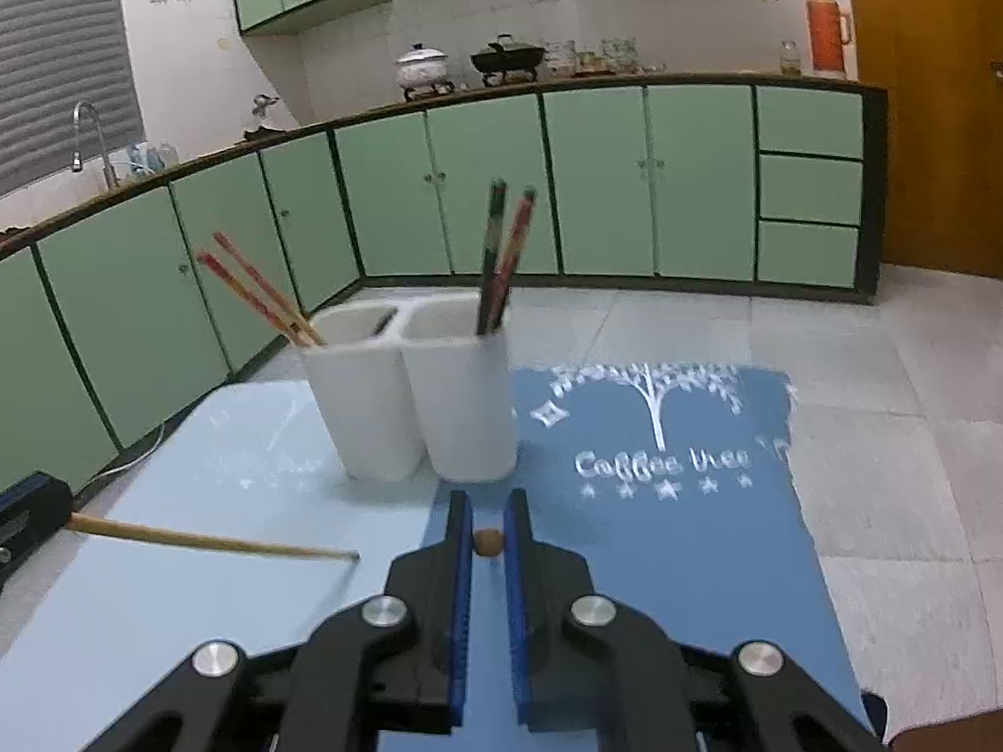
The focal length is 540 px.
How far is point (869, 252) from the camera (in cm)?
150.5
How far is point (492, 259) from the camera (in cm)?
29.6
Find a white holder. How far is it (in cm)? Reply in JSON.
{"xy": [457, 369], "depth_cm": 35.3}
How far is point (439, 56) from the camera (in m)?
2.029
